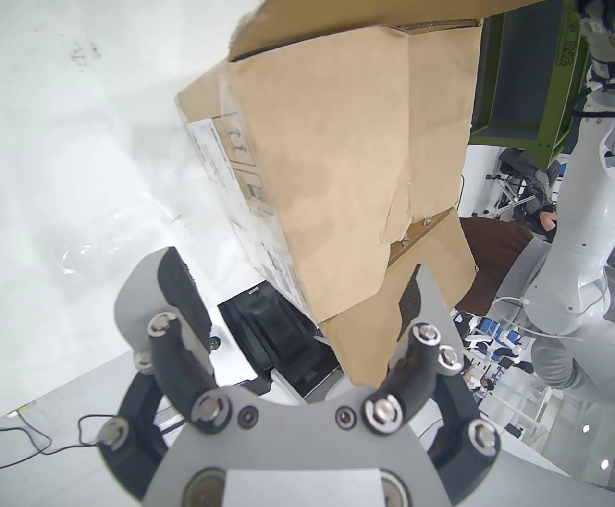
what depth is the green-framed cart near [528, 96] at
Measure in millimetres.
approximately 873 mm
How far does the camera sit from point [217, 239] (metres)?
approximately 0.317 m
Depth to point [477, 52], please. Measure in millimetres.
approximately 228 mm
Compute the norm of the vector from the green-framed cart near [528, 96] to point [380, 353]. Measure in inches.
approximately 52.3 in
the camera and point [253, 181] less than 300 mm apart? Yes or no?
yes
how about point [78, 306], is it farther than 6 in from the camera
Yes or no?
yes
